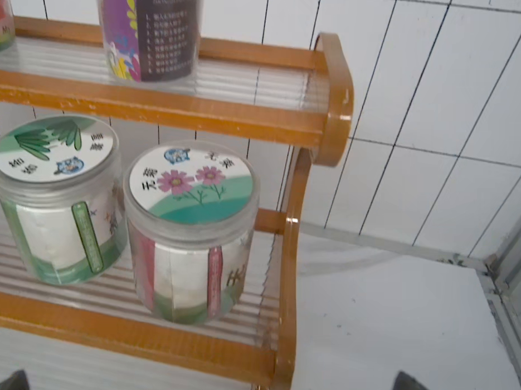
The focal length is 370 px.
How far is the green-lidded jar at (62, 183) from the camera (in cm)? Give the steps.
Physical size: about 11.2 cm
Edges: (42, 119), (92, 277)
Size in the image = sqrt((92 - 42)^2 + (277 - 119)^2) = 166 px
Distance = focal length * physical size / size in the image = 370 * 11.2 / 166 = 25.0 cm
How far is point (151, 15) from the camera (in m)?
0.186
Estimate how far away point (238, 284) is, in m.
0.245
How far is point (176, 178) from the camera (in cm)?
22.9
